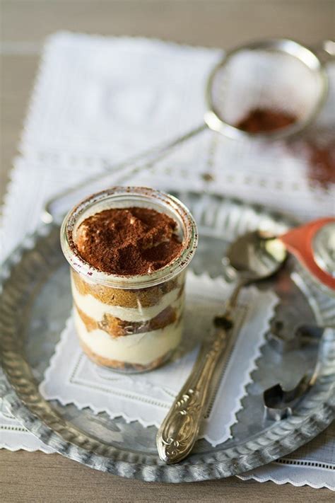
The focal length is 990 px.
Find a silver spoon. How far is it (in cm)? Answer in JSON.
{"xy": [196, 386], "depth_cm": 48.9}
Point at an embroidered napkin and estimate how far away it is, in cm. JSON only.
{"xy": [171, 376], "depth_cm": 50.3}
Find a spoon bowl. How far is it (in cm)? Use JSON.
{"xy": [256, 255], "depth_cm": 55.4}
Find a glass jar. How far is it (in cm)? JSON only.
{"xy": [127, 298], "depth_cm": 46.4}
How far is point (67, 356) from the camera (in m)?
0.509
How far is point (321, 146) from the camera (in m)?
0.641
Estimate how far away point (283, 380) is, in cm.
50.0
